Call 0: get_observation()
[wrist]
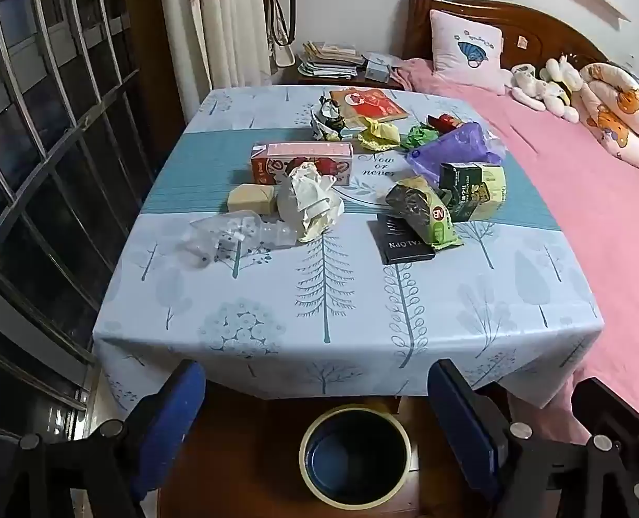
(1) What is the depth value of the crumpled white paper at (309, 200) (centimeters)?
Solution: 34.1 cm.
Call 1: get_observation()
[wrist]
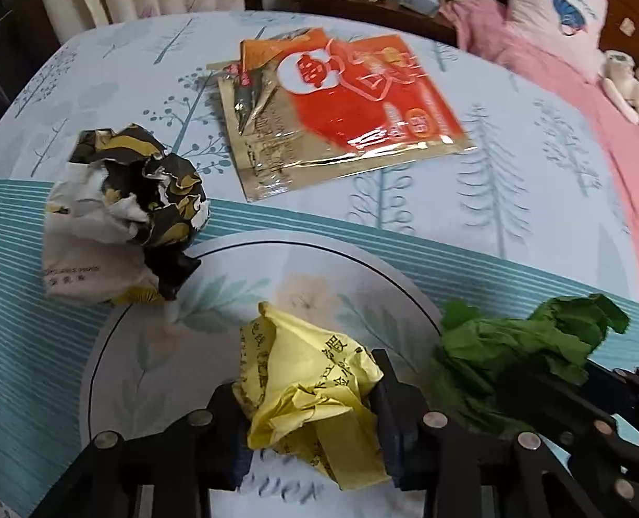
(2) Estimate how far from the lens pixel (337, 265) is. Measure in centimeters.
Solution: 15.9 cm.
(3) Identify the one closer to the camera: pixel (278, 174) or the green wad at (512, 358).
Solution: The green wad at (512, 358).
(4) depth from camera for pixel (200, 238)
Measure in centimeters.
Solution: 15.7 cm.
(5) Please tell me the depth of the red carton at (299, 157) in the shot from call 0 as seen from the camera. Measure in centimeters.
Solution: 40.9 cm.
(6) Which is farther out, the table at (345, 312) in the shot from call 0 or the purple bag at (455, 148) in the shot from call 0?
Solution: The purple bag.
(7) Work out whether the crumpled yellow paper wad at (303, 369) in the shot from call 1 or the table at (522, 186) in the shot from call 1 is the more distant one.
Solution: The table.
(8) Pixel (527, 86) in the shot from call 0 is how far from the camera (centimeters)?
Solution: 118.6 cm.
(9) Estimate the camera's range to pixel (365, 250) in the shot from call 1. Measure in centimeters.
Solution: 16.4 cm.
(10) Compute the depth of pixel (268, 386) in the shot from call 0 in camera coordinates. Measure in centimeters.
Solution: 37.9 cm.
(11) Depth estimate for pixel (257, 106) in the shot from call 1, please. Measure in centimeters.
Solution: 17.7 cm.
